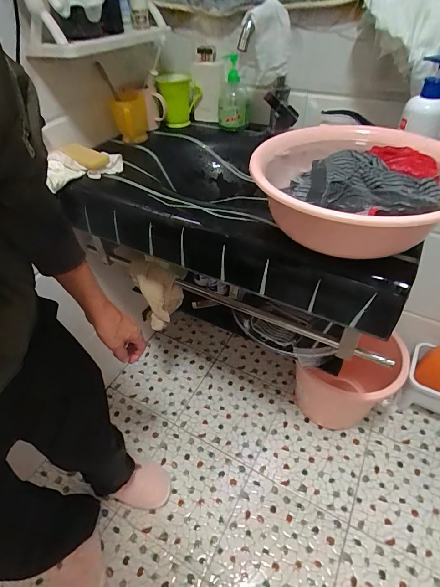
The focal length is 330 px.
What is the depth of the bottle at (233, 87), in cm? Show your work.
Edge pixels: (235, 53), (231, 131)
Physical size ≈ 19.8 cm
Apparent size = √((235 - 231)² + (131 - 53)²) = 78 px
Distance from the camera = focal length · physical size / apparent size = 330 · 19.8 / 78 = 83.8 cm
